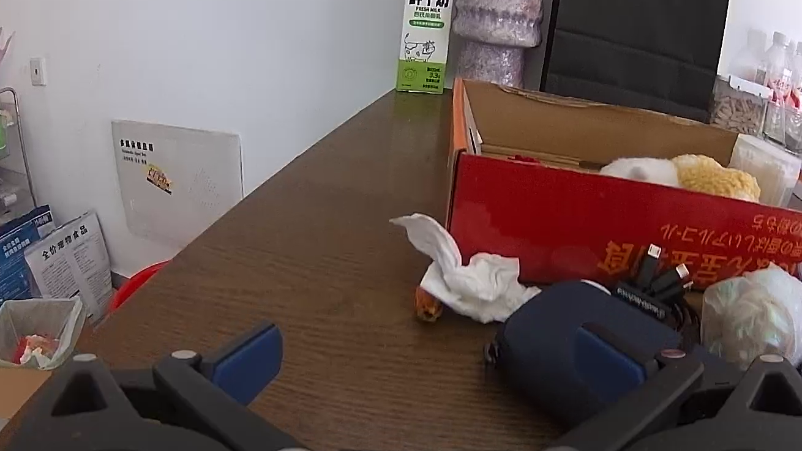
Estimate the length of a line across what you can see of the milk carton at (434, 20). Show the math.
True size ≈ 6.9 cm
Endpoints: (404, 17), (451, 22)
Apparent size = sqrt((451 - 404)^2 + (22 - 17)^2) = 47 px
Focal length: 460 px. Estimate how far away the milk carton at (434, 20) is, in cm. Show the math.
Depth = focal length * true size / apparent size = 460 * 6.9 / 47 = 67.5 cm
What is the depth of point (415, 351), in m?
0.199
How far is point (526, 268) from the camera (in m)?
0.246
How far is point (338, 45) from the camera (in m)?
0.781
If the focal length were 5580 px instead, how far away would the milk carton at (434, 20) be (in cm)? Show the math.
Depth = focal length * true size / apparent size = 5580 * 6.9 / 47 = 819.2 cm
